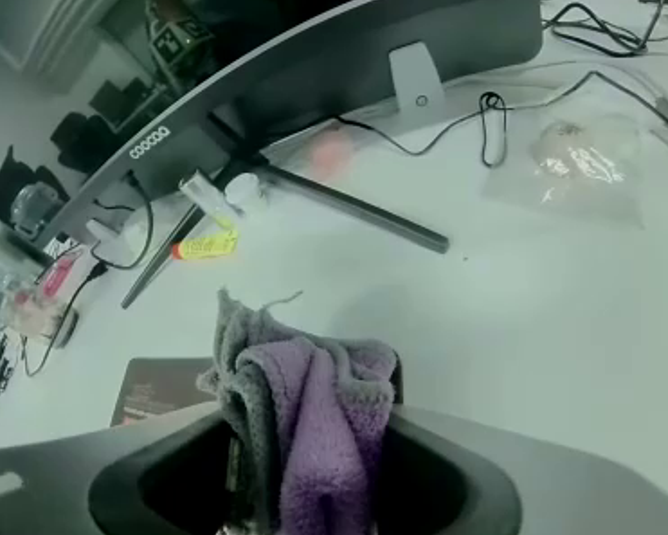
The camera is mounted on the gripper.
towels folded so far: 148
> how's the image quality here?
a bit soft, with a greenish tint
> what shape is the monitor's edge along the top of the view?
it's a long curve that bends across the view.
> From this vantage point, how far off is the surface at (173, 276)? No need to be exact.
249 millimeters
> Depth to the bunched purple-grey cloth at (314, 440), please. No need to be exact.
74 millimeters
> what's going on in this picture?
a gripper is holding a bunched purple and grey cloth over a white desk with a monitor, some cables and a few small items on it.
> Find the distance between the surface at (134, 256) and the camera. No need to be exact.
306 millimeters
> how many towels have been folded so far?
148 towels have been folded so far.
